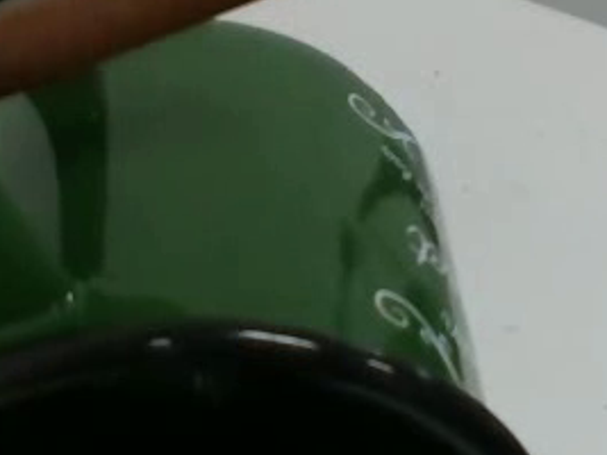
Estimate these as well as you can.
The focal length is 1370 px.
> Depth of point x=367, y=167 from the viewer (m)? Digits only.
0.191
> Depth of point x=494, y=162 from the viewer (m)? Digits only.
0.552
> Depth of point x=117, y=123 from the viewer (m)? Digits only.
0.183
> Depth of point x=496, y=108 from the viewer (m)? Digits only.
0.574
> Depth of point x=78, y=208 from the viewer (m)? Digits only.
0.166
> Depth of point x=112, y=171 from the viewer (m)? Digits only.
0.174
